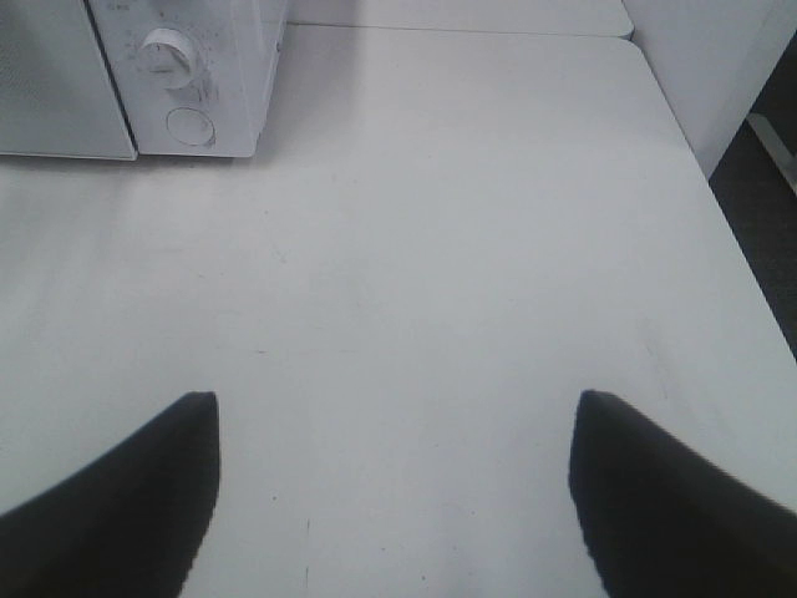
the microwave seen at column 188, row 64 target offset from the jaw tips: left 0.14 m, then up 0.05 m, then forward 0.35 m
